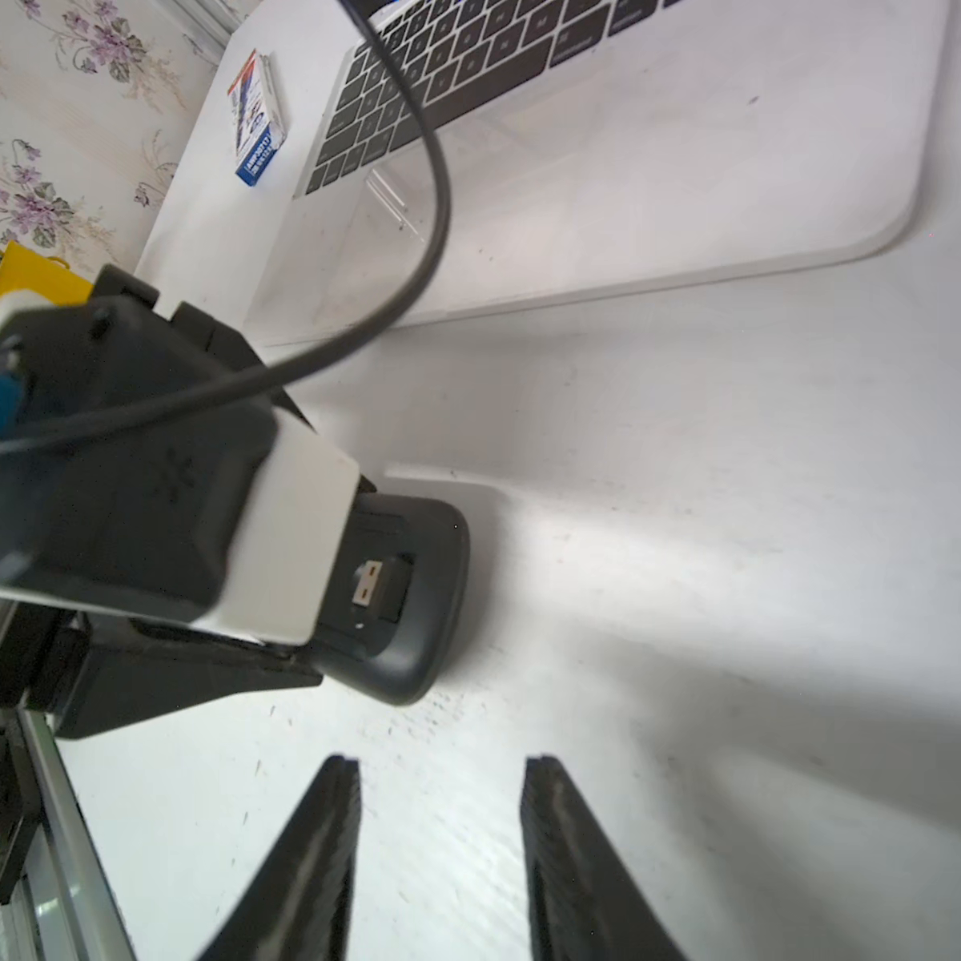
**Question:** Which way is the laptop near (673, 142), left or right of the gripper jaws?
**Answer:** I'm going with right.

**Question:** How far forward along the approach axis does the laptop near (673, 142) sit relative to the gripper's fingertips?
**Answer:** Roughly 11.3 cm.

